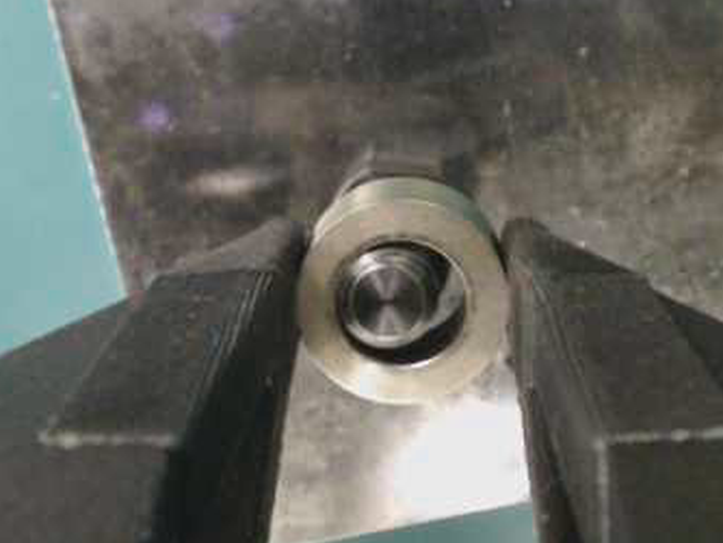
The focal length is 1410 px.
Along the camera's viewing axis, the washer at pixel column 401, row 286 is 16.1 centimetres out.
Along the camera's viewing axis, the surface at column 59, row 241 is 24.1 centimetres out.
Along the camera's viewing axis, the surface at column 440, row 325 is 16.7 centimetres out.
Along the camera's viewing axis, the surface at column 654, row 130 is 20.8 centimetres out.
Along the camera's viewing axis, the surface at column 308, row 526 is 22.5 centimetres out.
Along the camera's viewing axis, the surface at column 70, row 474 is 8.8 centimetres out.
